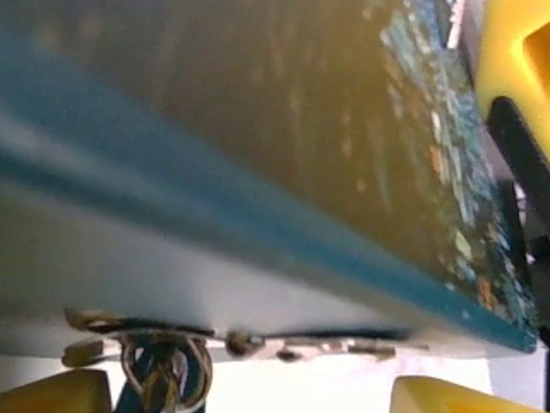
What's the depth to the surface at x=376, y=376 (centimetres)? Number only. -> 28
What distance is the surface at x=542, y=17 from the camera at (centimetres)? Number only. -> 9
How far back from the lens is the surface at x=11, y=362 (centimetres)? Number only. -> 11
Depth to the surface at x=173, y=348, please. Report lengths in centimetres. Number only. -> 8
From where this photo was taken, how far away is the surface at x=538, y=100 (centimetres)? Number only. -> 10
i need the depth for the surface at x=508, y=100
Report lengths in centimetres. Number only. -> 10
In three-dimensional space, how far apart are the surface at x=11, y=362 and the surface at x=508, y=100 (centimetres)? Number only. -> 9
